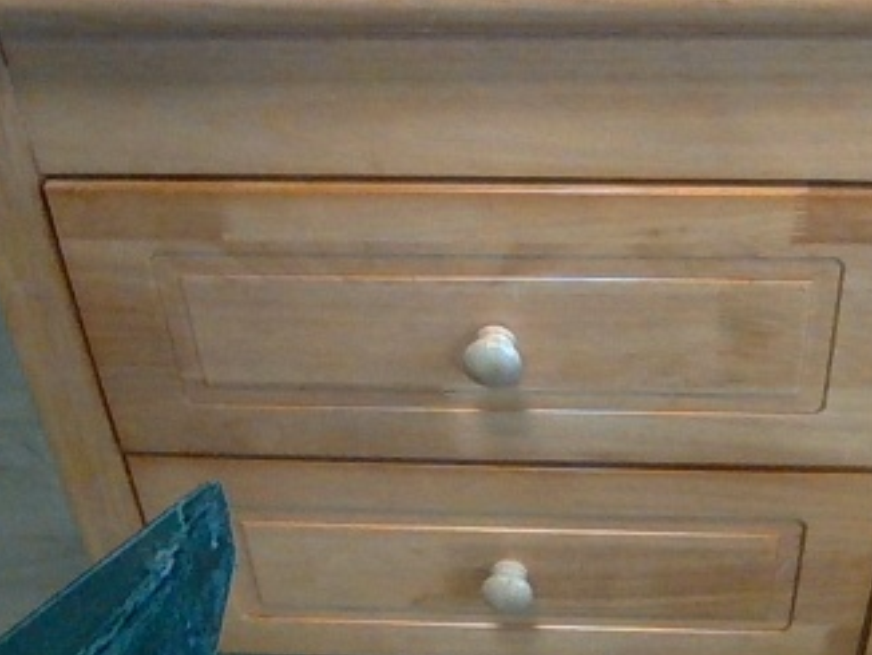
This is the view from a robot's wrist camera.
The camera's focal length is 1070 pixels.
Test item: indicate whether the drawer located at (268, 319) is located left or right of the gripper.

left

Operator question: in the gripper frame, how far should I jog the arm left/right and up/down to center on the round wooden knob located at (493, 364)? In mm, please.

The in-plane displacement from the gripper axis to the round wooden knob located at (493, 364) amounts to 39 millimetres left and 191 millimetres down.

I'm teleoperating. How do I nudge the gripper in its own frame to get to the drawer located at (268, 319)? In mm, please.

Using the gripper's own axes, the move from the fingertips to the drawer located at (268, 319) is 139 millimetres left, 183 millimetres down and 320 millimetres forward.

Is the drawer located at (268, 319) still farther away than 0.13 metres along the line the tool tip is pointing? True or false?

true

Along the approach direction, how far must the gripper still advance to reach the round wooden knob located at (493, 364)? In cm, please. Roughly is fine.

Approximately 30 centimetres.

